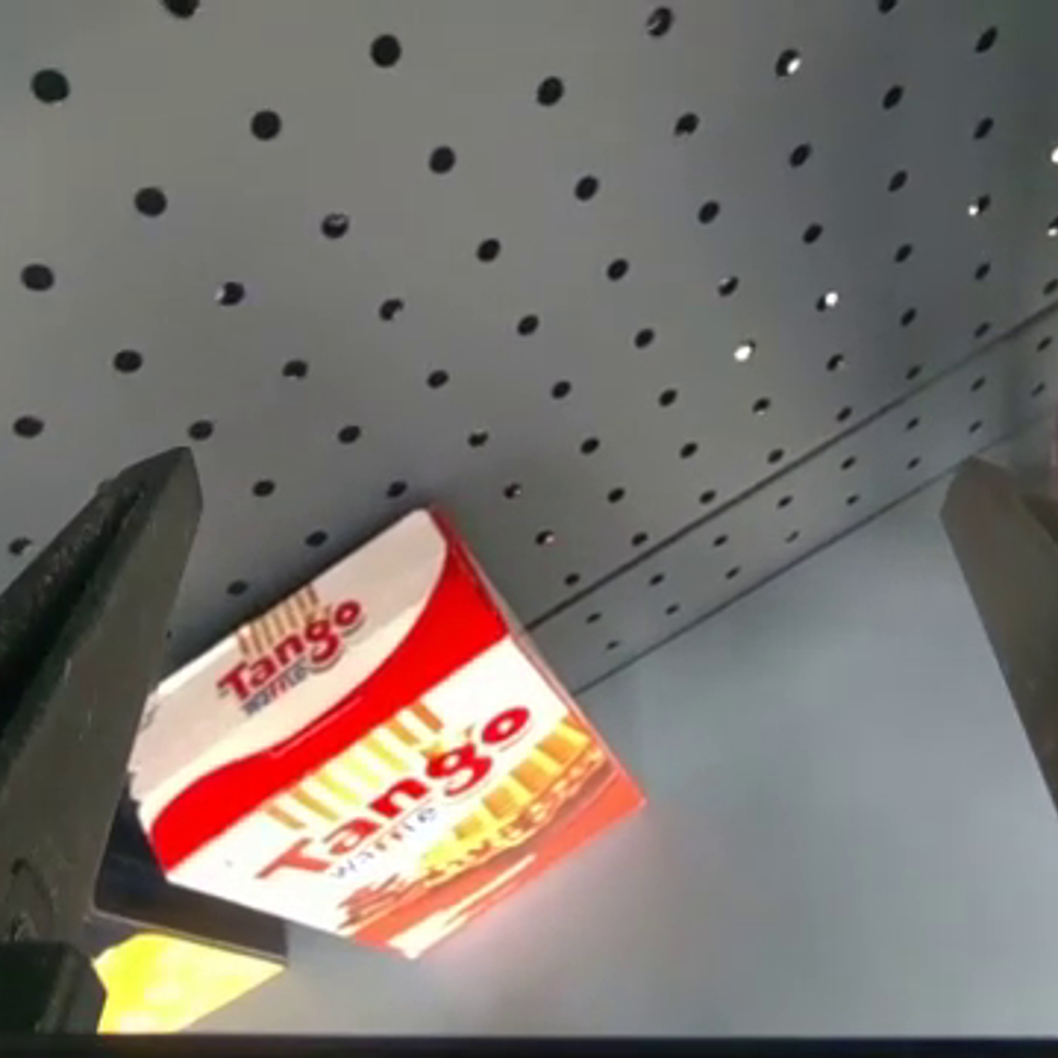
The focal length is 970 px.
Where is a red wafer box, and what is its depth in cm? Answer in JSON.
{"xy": [380, 750], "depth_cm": 22.9}
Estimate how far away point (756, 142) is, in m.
0.217
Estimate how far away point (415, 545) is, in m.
0.245
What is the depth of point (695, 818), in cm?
32.4
